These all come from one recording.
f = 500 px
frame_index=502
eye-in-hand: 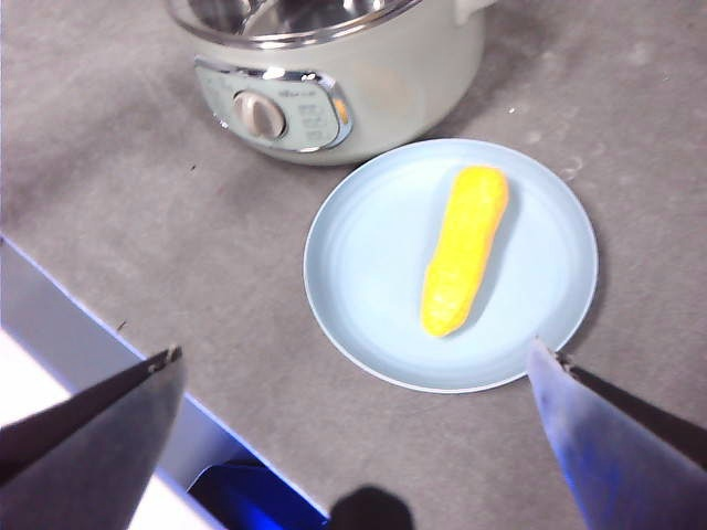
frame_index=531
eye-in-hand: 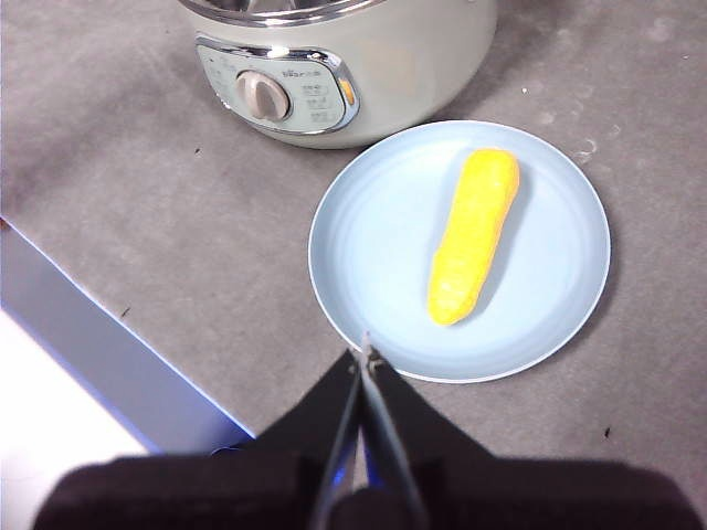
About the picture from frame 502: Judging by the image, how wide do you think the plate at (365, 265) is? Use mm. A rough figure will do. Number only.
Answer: 200
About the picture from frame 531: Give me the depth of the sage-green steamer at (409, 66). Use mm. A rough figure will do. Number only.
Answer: 337
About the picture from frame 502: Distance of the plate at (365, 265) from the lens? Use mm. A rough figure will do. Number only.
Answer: 373
